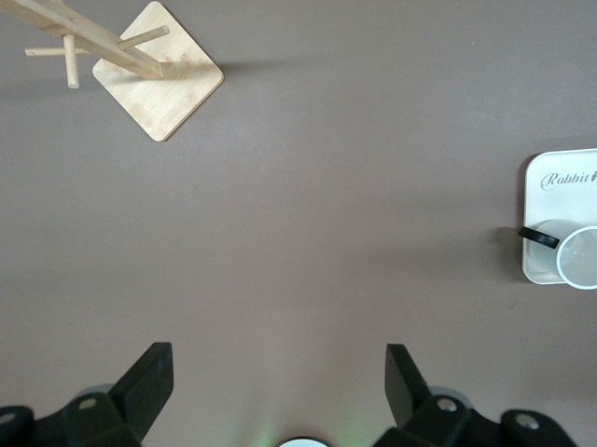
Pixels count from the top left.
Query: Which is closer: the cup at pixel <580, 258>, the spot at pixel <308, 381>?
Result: The cup at pixel <580, 258> is closest.
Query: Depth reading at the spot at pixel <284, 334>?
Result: It's roughly 663mm from the lens.
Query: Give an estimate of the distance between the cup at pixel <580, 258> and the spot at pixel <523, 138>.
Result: Roughly 214mm in a straight line.
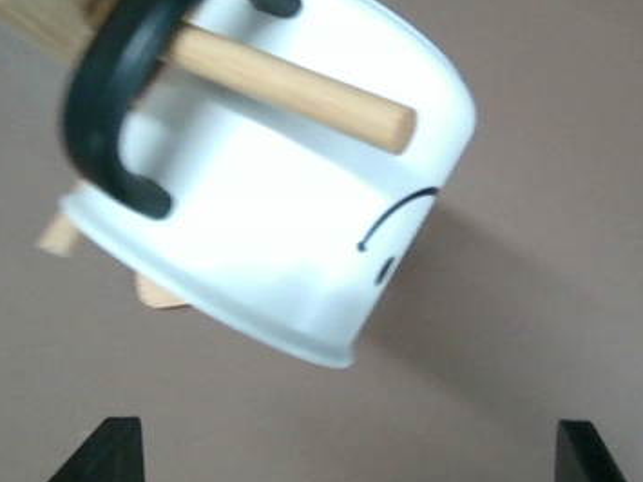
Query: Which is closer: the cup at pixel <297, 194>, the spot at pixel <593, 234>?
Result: The cup at pixel <297, 194> is closest.
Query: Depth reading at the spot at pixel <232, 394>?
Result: It's roughly 464mm from the lens.
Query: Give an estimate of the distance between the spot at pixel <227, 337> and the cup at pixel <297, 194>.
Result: Roughly 311mm in a straight line.
